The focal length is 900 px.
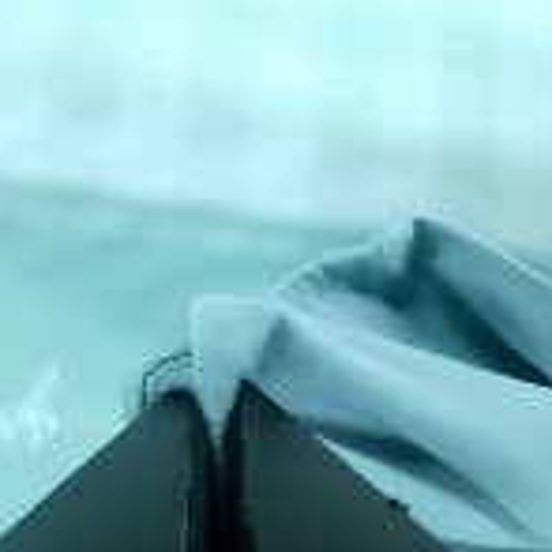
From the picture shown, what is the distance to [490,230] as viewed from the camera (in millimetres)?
529

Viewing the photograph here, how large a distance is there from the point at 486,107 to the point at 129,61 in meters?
0.214

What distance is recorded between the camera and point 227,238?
0.493 m

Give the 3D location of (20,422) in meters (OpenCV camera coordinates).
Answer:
(-0.127, 0.073, 0.443)

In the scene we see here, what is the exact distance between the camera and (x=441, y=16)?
1.831ft

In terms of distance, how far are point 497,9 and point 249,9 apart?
158 mm

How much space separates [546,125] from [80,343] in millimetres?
307

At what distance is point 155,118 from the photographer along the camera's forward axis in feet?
1.648

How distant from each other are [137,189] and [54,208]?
0.046 metres

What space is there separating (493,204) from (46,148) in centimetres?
25.7

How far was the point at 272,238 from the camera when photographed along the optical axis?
0.498m

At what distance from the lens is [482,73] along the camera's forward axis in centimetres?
55.4

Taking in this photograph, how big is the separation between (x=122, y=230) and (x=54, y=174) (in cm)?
4.8

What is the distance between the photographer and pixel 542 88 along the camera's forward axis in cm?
56.0

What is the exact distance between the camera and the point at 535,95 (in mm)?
558

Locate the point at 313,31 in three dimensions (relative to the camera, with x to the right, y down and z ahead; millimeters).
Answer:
(22, -145, 537)

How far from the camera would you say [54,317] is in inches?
18.10

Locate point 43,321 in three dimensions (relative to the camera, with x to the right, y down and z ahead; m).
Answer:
(-0.119, 0.023, 0.458)
